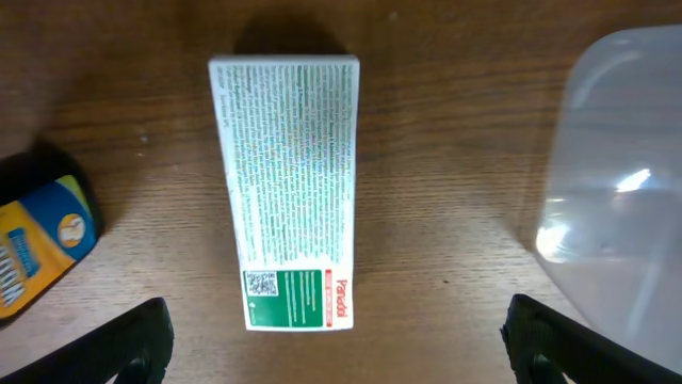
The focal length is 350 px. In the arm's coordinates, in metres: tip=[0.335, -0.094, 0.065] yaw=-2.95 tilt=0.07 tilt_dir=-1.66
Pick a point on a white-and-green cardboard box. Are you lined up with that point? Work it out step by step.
White-and-green cardboard box: at (290, 192)
Spot straight below the gripper: (337, 228)
Gap right in the picture ≈ -0.018 m
Gap up in the picture ≈ 0.016 m
Picture right, in the arm's axes = (cos(yaw), sin(yaw)) = (cos(-2.95), sin(-2.95)) = (-0.982, -0.190)
Picture up, in the arm's axes = (-sin(yaw), cos(yaw)) = (0.190, -0.982)
Move = gap right · picture right + gap up · picture up = -0.018 · (-0.982, -0.190) + 0.016 · (0.190, -0.982) = (0.021, -0.012) m
New position = tip + move = (0.335, -0.094) + (0.021, -0.012) = (0.356, -0.106) m
Length of the move = √(0.021² + (-0.012)²) = 0.024 m
Lined up (within 0.02 m)? 0.024 ≥ 0.02, so no
